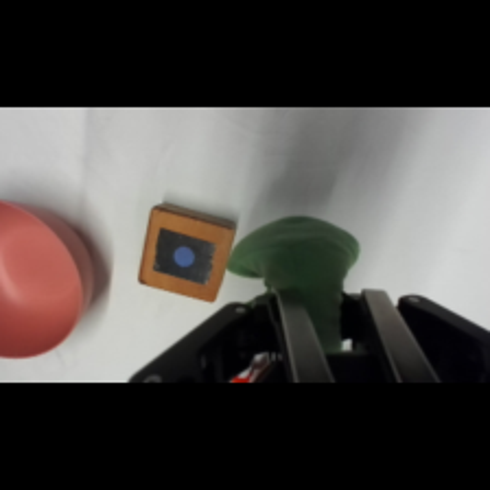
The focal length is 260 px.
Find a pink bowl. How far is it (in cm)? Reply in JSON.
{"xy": [47, 272], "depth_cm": 32.5}
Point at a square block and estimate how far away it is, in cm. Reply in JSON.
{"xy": [187, 252], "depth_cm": 27.8}
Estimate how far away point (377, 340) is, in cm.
8.7
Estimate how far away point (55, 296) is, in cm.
33.3
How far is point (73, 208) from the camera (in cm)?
30.7
